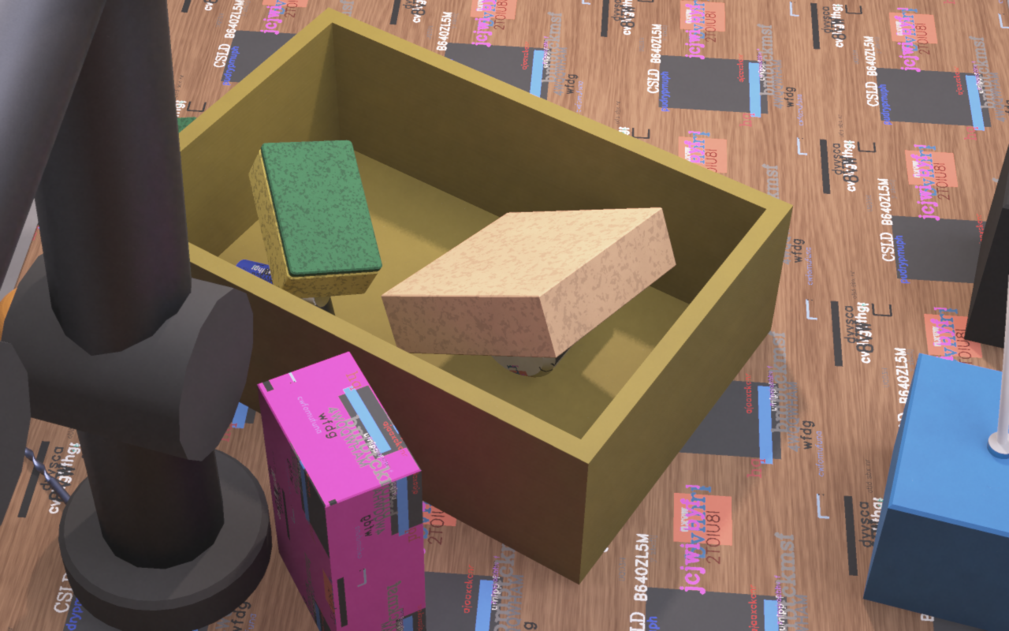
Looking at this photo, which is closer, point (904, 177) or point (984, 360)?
point (984, 360)

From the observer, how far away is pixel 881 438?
120.7 centimetres

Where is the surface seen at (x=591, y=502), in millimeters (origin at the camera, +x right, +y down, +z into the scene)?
(52, 111, 1073)

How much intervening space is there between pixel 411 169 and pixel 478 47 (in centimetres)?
16.9

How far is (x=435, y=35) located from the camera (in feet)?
4.91

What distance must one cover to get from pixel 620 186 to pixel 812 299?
0.17 meters

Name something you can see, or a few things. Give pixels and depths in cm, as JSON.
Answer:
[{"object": "box", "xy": [530, 283], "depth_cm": 108.9}]

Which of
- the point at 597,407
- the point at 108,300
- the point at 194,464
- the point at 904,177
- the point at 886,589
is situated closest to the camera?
the point at 108,300

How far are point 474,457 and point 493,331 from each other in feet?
0.26

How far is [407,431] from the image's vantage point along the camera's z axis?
112.4 cm

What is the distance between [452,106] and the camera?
129.6cm

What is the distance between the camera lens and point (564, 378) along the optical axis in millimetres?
1236

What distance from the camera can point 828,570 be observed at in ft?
3.72

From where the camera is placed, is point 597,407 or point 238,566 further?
point 597,407

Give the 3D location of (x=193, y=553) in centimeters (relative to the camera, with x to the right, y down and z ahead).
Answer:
(-18.7, 14.3, 108.5)

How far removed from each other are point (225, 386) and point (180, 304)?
0.221ft

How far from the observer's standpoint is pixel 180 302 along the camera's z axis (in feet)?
3.13

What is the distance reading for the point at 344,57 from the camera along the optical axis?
1331mm
